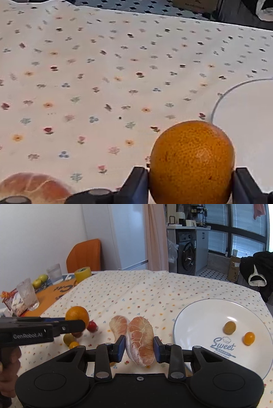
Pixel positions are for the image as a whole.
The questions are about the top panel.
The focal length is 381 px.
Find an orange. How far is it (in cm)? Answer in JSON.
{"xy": [192, 170], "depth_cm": 14.2}
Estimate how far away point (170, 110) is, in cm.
33.9
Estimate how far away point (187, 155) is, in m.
0.144
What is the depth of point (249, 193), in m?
0.122
